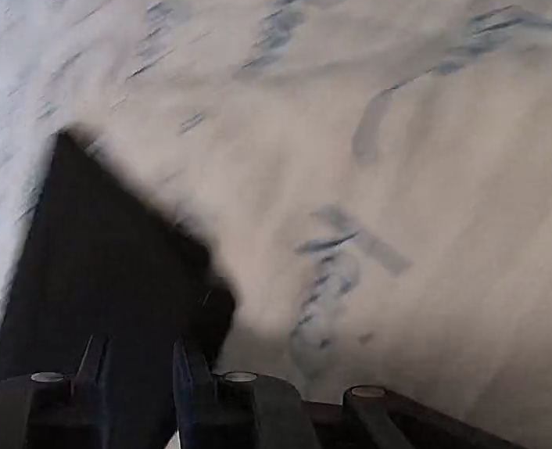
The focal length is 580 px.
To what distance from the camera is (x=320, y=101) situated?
0.136m

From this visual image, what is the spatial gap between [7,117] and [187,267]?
22.4cm

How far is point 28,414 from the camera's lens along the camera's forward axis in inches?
3.02

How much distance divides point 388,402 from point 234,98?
0.313ft

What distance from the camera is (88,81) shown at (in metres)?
0.227

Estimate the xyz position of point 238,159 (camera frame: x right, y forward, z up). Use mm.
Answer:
(-10, 151, 17)

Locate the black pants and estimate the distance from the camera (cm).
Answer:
[95,253], 17.6 cm

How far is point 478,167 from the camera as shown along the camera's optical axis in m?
0.104

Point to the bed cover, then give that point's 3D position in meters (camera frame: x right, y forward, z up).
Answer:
[464, 157], at (0.036, 0.107, 0.012)

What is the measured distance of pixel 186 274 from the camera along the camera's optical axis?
0.145 m

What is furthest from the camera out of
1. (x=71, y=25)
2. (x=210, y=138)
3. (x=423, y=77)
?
(x=71, y=25)

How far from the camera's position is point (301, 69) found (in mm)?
143

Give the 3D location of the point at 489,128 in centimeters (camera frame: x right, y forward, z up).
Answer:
(4.1, 10.5, 1.8)

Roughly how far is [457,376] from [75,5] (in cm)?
23.6

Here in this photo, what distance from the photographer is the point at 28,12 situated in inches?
12.06

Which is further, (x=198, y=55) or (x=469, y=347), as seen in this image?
(x=198, y=55)

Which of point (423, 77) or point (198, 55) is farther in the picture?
point (198, 55)

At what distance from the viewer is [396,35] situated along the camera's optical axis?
12.9 centimetres

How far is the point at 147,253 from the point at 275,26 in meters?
0.071
